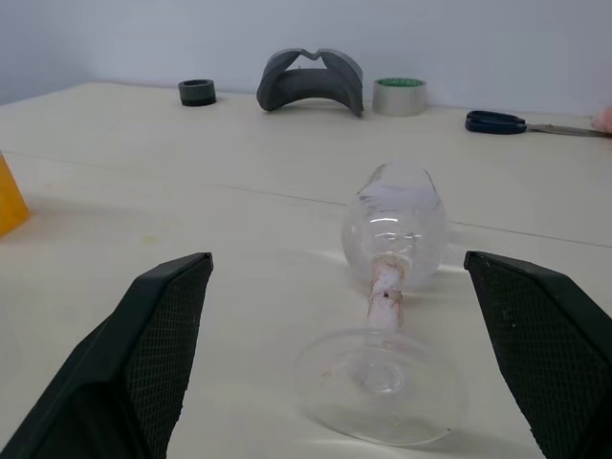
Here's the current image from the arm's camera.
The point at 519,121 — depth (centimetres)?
53.7 centimeters.
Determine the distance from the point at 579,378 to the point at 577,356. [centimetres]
0.3 centimeters.
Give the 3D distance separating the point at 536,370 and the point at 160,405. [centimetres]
7.1 centimeters.
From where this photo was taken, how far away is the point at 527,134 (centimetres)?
54.1 centimeters.
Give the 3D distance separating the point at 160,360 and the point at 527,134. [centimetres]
61.2 centimeters.
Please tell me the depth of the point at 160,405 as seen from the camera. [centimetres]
6.7 centimeters.
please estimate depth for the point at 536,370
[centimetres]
7.2 centimeters.
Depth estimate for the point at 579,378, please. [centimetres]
6.1 centimeters.
